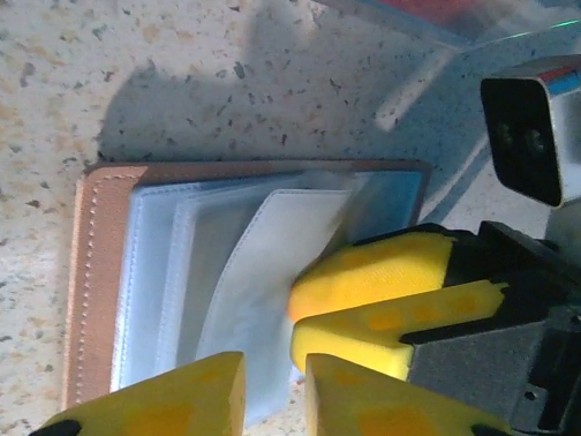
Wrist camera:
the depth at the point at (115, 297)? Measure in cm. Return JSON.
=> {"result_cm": 11.8}
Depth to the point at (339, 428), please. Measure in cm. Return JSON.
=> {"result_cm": 6.3}
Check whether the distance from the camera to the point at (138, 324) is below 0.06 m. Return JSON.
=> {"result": false}
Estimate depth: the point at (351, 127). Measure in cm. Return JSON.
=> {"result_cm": 16.6}
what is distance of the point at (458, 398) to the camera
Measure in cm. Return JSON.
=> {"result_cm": 12.4}
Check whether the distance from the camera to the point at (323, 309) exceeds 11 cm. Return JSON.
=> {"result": true}
